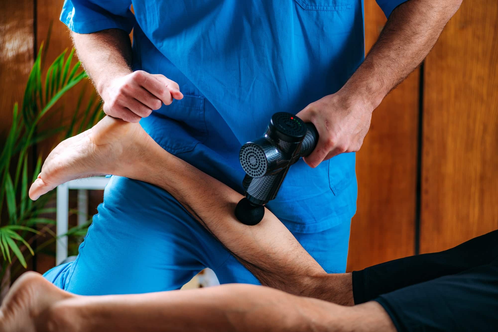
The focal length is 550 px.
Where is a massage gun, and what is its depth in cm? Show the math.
Location: (272, 162)
Edges: (239, 219), (297, 117)
Size in pixels = sqrt((297 - 239)^2 + (219 - 117)^2) = 117 px
Actual size ≈ 19.3 cm
Depth = focal length * actual size / size in pixels = 550 * 19.3 / 117 = 90.7 cm
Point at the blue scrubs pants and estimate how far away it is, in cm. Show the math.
Location: (163, 245)
Edges: (43, 275), (347, 243)
Size in pixels = sqrt((347 - 43)^2 + (275 - 243)^2) = 306 px
Actual size ≈ 61.9 cm
Depth = focal length * actual size / size in pixels = 550 * 61.9 / 306 = 111.3 cm
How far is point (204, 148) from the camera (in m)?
1.15
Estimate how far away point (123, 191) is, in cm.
111.9
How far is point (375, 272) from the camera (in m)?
0.95
